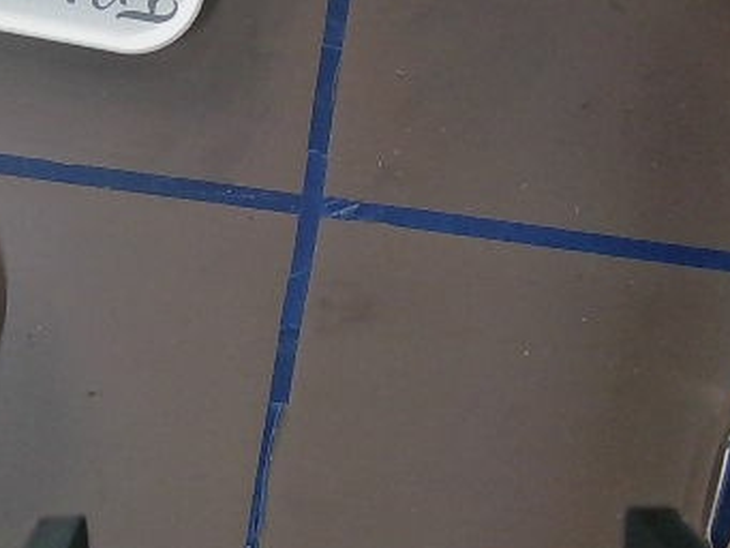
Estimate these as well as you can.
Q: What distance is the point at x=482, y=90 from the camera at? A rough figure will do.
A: 47 centimetres, roughly.
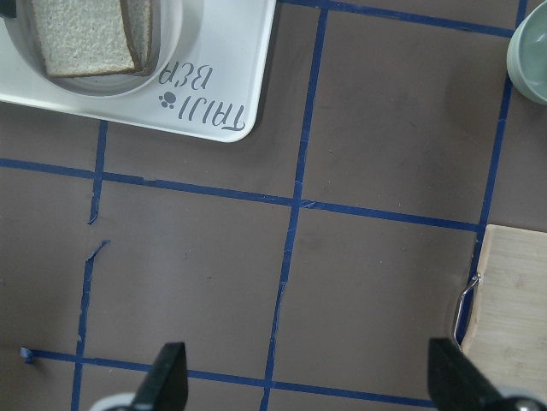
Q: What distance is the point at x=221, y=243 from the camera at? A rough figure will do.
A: 50 centimetres, roughly.
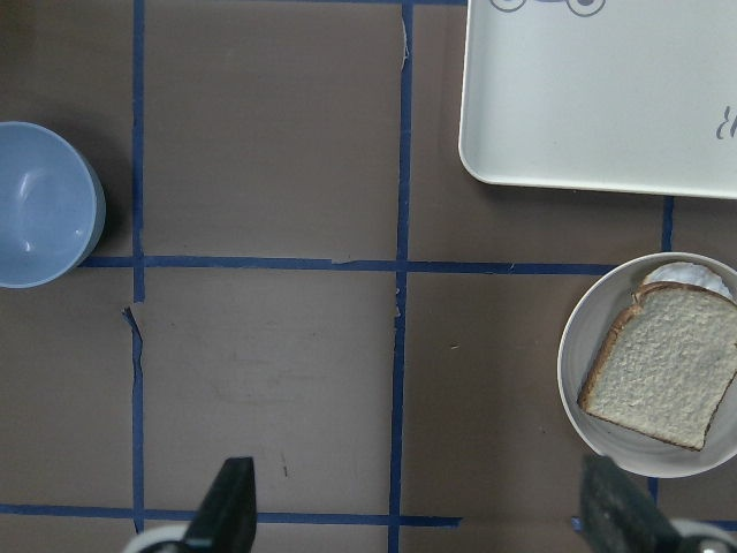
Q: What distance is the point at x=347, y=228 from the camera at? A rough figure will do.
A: 49 centimetres, roughly.
